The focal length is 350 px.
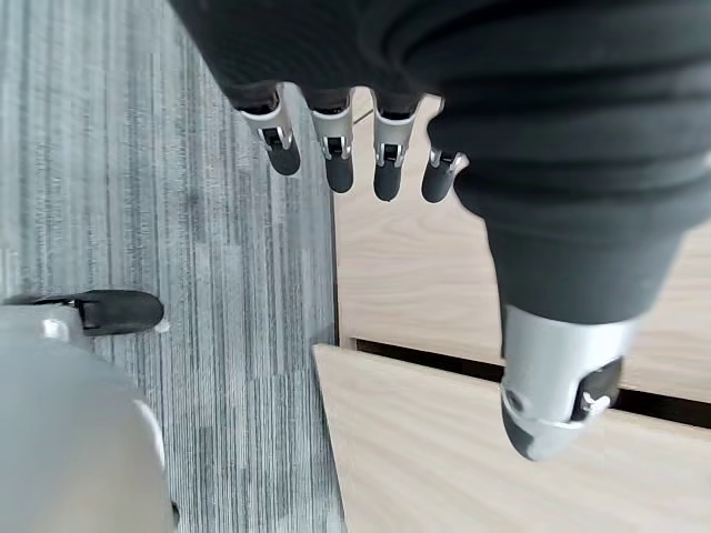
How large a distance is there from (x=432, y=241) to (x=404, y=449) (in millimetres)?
333

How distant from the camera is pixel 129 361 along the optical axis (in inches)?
20.67

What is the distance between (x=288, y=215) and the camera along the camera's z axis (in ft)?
2.239

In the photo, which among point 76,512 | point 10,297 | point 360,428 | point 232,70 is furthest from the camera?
point 360,428

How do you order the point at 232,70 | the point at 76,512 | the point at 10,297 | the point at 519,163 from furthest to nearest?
the point at 10,297, the point at 76,512, the point at 232,70, the point at 519,163

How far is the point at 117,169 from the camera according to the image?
1.705 feet

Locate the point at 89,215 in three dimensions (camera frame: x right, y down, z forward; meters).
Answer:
(-0.395, -0.097, 0.500)

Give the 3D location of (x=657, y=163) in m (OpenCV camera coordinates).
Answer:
(0.035, -0.014, 0.042)

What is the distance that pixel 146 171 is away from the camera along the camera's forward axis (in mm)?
542

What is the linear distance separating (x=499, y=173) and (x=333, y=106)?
0.110 metres

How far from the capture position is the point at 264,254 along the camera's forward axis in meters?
0.653

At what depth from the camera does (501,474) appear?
0.417m

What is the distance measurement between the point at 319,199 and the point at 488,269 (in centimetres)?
41.8

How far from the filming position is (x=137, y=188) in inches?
21.05

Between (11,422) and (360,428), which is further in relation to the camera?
(360,428)

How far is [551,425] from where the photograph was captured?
0.069m

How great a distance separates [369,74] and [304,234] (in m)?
0.653

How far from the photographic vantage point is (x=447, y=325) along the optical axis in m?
0.484

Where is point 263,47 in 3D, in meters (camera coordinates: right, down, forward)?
(-0.019, -0.044, 0.065)

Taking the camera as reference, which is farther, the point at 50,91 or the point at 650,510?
the point at 50,91

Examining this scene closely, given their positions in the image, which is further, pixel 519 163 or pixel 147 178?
pixel 147 178

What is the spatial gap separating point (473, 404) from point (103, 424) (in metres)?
0.383

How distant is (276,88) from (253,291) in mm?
570
